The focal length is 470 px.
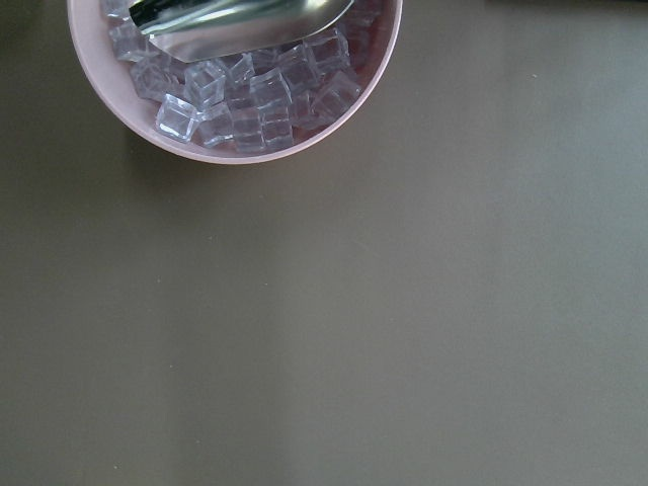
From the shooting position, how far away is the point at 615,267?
1.200ft

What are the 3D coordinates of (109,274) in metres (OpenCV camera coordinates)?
(-0.173, 0.027, 0.376)

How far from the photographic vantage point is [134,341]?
0.38 m

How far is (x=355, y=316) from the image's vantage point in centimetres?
37.2

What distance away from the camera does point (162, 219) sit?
1.227 ft

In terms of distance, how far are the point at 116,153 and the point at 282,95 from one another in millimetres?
152

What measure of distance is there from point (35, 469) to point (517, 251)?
428 mm

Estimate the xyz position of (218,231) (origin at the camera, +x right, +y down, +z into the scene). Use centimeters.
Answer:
(-8.5, -0.8, 37.3)

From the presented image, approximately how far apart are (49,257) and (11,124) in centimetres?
11.2

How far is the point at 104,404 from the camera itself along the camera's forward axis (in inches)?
14.91

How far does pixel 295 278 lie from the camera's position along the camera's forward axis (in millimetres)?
372

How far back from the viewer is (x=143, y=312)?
37.6cm

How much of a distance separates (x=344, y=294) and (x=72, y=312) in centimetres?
22.0

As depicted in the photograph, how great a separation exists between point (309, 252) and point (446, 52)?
0.19 m

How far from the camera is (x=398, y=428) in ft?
1.23

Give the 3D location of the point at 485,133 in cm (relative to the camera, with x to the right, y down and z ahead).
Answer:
(12.5, -8.5, 36.6)

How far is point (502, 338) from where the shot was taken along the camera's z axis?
369mm

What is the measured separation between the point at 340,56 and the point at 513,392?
285mm
